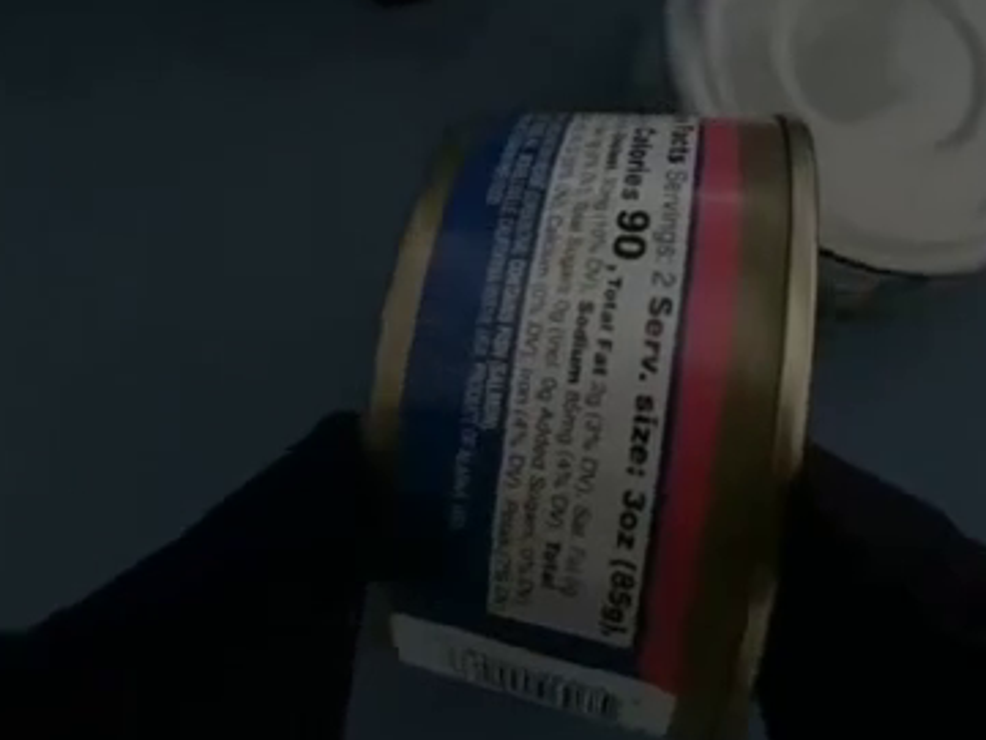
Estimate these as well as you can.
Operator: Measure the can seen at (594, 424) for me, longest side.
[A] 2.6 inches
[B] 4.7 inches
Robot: [A]
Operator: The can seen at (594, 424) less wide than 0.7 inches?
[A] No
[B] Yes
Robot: [A]
